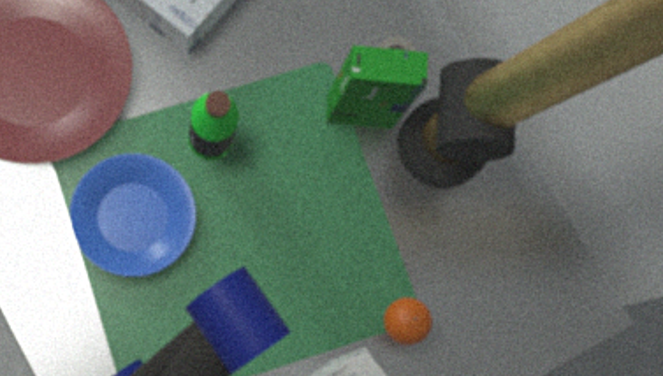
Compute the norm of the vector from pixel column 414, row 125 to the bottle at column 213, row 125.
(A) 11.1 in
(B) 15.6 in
(A) 11.1 in
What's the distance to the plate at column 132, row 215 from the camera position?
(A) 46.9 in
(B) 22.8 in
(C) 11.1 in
(A) 46.9 in
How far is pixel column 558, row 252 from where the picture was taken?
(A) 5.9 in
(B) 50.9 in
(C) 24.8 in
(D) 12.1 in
(B) 50.9 in
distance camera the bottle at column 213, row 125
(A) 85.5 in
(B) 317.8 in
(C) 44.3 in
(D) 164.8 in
(C) 44.3 in
